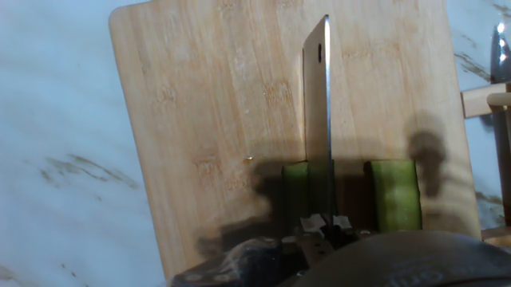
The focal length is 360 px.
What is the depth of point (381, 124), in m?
0.260
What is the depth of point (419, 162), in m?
0.263
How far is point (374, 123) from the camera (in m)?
0.260
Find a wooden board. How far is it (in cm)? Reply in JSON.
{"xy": [208, 53], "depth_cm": 25.5}
